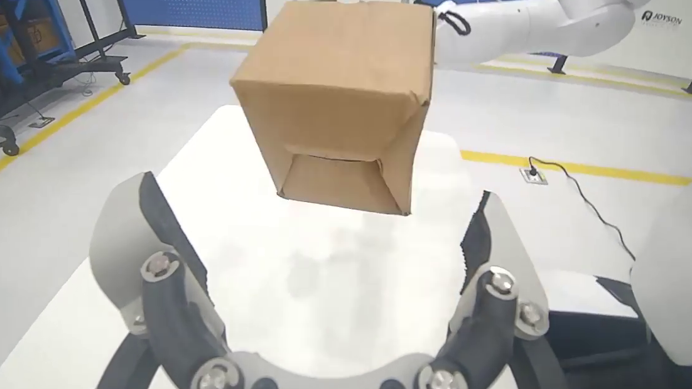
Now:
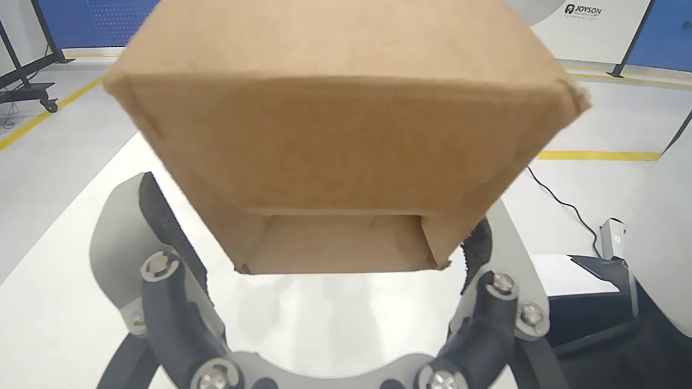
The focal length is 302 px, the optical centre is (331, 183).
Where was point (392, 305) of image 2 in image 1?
[408, 291]
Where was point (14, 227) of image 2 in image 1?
[90, 184]
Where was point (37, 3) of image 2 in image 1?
out of view
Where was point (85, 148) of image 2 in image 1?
[153, 120]
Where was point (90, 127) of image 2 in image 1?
[158, 101]
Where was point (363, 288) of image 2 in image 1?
[386, 274]
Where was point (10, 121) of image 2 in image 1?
[89, 89]
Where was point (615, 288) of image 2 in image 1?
[634, 314]
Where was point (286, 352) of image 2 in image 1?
[318, 314]
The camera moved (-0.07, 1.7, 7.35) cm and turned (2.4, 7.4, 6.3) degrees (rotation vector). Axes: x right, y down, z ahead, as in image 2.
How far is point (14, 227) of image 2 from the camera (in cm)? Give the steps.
In image 1: (90, 184)
Lens distortion: too large to triangulate
Estimated depth ~ 115.1 cm
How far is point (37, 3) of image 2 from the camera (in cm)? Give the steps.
In image 1: out of view, so can't triangulate
Estimated depth ~ 252.5 cm
